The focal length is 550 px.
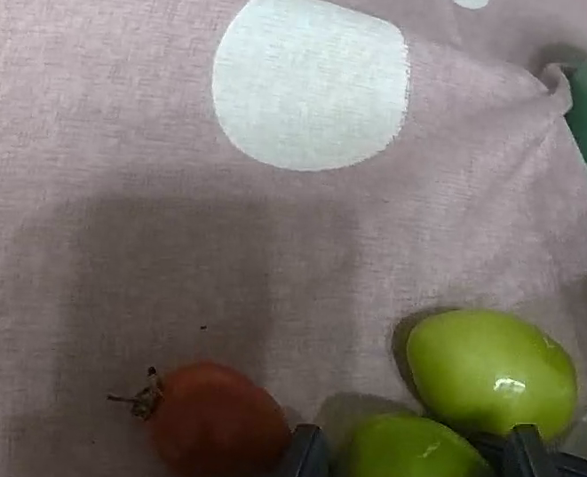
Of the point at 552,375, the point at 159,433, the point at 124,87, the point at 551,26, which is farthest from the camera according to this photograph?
the point at 551,26

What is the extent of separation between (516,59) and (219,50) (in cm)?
19.1

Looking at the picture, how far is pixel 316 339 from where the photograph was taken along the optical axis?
139 mm

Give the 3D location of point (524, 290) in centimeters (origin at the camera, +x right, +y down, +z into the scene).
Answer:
(7.5, 1.6, 16.8)

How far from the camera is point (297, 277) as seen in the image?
14.4cm

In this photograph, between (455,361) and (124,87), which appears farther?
(124,87)

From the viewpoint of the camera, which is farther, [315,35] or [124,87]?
[315,35]

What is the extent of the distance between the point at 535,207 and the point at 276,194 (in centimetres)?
9.4

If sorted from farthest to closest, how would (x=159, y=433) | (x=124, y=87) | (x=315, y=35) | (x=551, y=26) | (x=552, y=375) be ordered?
(x=551, y=26)
(x=315, y=35)
(x=124, y=87)
(x=552, y=375)
(x=159, y=433)

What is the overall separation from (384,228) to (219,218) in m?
0.05

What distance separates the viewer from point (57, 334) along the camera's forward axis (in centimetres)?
11.9

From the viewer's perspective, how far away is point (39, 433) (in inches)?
4.21

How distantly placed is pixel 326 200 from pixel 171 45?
6.6 centimetres

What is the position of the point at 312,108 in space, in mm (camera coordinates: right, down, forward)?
(5, -41, 171)

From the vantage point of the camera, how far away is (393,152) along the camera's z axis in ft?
0.56

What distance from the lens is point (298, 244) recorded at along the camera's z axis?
5.85 inches

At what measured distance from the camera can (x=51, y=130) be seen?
139mm

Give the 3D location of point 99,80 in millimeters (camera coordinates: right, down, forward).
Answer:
(-57, -45, 146)

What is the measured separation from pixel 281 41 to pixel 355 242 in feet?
0.23

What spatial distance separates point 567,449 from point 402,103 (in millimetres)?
127

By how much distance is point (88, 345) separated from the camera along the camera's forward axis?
12.0 centimetres

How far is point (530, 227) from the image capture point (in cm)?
17.7

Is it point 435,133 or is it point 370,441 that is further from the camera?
point 435,133
